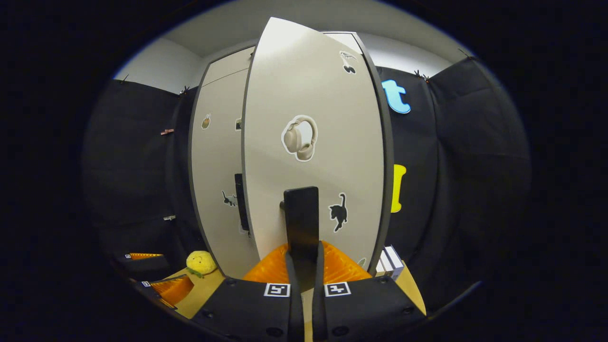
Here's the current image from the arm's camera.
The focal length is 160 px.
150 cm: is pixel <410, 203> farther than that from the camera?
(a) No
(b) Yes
a
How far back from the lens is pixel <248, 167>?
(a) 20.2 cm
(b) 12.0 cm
b
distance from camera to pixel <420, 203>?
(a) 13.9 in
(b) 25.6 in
b
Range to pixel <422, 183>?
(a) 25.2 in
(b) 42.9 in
a
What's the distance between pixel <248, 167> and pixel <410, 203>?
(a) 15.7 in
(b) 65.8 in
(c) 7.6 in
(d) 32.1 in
d
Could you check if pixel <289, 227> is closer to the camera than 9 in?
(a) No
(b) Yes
b
